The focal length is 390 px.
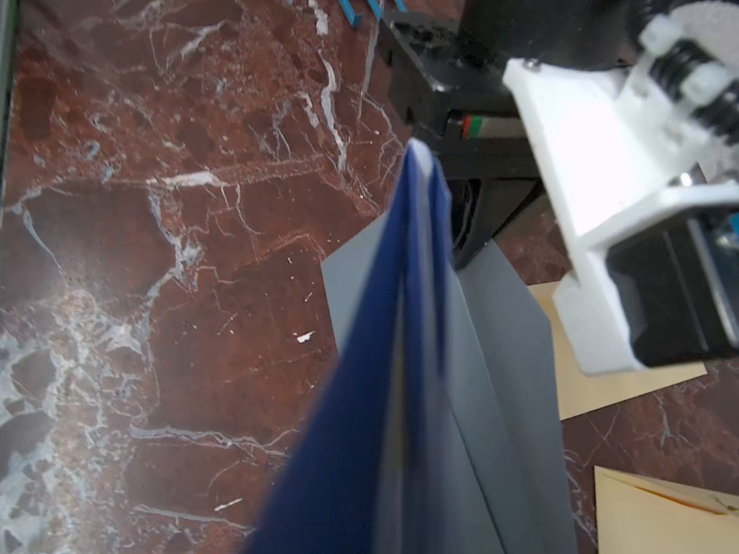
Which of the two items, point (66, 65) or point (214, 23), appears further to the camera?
point (214, 23)

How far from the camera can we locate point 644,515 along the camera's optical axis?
0.295m

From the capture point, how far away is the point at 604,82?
0.114 metres

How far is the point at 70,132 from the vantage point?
29.7cm

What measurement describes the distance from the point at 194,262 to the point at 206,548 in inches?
6.66

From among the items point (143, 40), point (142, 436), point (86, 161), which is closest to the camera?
point (142, 436)

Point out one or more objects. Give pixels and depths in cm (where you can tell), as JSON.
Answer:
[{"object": "marble table", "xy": [127, 293], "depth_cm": 26.9}, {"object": "grey-blue letter paper", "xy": [383, 412]}]

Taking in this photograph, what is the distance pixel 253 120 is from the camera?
336 mm

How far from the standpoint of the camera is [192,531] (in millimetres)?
232

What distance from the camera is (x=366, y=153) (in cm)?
35.2

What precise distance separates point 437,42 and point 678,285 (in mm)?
104

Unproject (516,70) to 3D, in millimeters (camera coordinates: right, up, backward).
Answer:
(45, 58, -113)

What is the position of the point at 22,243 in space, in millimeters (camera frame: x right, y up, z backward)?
(-220, 20, -265)

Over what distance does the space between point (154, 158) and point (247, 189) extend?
0.224ft

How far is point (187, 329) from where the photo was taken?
0.883 ft

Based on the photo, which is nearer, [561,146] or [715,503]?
[561,146]

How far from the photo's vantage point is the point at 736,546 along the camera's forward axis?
0.304 m

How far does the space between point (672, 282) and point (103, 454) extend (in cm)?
28.7
